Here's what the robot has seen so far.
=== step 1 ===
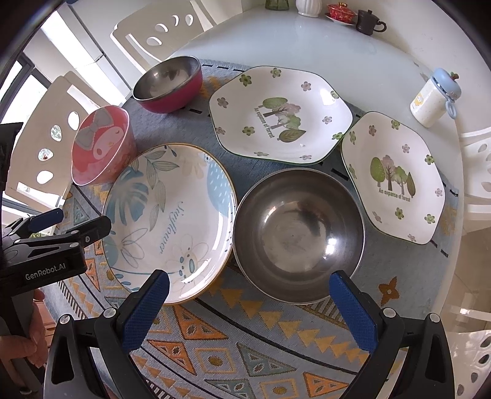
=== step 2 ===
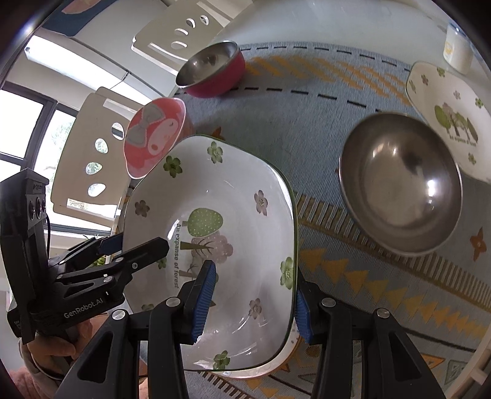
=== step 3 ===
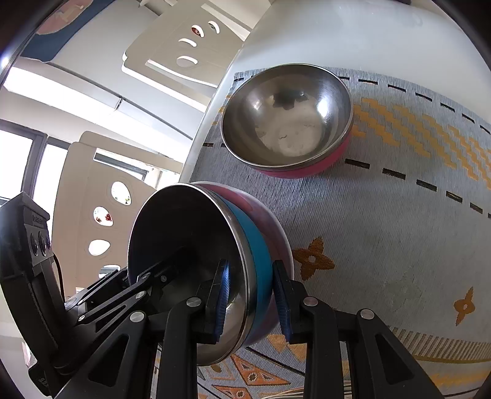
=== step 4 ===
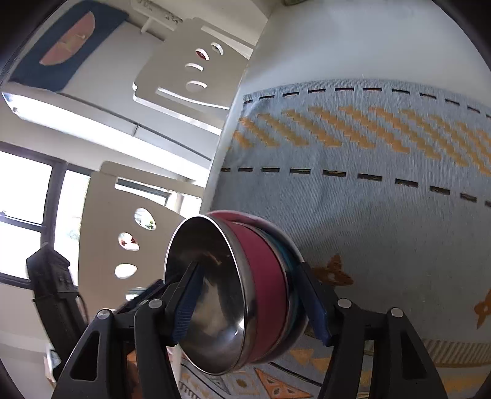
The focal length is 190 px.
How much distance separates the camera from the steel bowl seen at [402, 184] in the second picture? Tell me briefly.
Close to 13.7 centimeters.
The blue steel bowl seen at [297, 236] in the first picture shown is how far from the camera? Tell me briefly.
18.6 centimeters from the camera.
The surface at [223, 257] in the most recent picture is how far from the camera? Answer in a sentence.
It's about 16.0 centimeters away.
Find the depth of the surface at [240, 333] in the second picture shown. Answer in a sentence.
Its depth is about 11.9 centimeters.
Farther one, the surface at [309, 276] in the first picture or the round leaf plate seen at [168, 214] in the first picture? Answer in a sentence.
The round leaf plate seen at [168, 214] in the first picture is deeper.
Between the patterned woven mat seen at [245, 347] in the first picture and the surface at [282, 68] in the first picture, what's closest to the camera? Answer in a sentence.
The closer one is the patterned woven mat seen at [245, 347] in the first picture.
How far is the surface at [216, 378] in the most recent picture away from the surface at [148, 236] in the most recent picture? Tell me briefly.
About 30.2 centimeters apart.
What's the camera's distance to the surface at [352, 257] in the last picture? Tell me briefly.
Looks like 15.4 centimeters.
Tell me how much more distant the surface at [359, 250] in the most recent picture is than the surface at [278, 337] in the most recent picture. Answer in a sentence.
That's about 4.5 centimeters.
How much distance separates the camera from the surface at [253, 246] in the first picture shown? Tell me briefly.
Estimated at 16.8 centimeters.
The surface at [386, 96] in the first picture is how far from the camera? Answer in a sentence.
That's 24.4 centimeters.
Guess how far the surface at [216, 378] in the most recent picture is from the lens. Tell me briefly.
About 21.1 centimeters from the camera.
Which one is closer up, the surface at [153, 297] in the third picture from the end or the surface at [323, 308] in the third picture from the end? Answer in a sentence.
The surface at [323, 308] in the third picture from the end is closer.
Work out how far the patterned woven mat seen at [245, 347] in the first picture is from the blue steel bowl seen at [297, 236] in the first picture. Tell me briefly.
About 14.7 centimeters.
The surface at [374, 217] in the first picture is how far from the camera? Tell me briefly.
17.5 centimeters, roughly.
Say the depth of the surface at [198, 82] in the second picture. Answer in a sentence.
It's 20.9 centimeters away.
